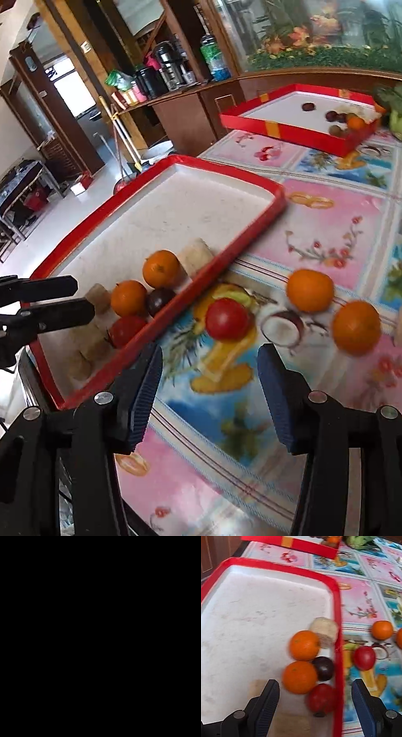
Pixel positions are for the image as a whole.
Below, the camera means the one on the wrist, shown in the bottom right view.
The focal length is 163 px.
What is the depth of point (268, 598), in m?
0.24
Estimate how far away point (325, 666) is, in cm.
17.8
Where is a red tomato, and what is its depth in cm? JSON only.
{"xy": [322, 699], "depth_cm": 15.1}
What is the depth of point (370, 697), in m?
0.09
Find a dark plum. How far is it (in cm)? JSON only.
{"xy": [323, 668], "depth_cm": 17.6}
